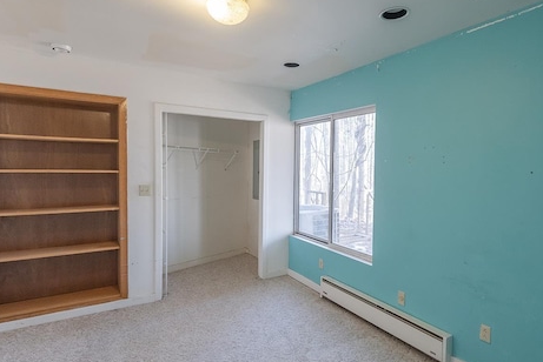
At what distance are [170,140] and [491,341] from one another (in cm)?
378

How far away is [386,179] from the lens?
2764mm

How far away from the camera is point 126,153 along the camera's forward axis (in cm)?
317

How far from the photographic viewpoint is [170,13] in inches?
80.2

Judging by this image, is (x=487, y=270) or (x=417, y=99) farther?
(x=417, y=99)

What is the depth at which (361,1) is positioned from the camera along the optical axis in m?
1.83

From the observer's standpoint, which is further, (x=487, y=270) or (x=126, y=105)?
(x=126, y=105)

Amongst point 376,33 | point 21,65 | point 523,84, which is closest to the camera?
point 523,84

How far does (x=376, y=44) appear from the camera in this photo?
7.99ft

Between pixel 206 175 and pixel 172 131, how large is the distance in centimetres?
80

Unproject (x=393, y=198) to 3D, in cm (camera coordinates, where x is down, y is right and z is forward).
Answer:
(14, 102, 270)

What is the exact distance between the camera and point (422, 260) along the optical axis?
248 centimetres

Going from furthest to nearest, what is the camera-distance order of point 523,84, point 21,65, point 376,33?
point 21,65
point 376,33
point 523,84

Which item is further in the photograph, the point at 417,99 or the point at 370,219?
the point at 370,219

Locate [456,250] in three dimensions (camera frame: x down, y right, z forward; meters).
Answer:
(0.49, 1.29, 2.25)

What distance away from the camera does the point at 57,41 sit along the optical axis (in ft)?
8.39

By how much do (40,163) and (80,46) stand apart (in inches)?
46.0

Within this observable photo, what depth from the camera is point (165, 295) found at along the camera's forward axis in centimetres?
349

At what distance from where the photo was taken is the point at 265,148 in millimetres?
3883

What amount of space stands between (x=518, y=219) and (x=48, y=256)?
12.0ft

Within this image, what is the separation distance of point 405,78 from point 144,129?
2431mm

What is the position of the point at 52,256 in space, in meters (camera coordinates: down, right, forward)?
(0.70, -2.03, 3.10)

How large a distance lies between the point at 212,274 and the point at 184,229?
0.74 m
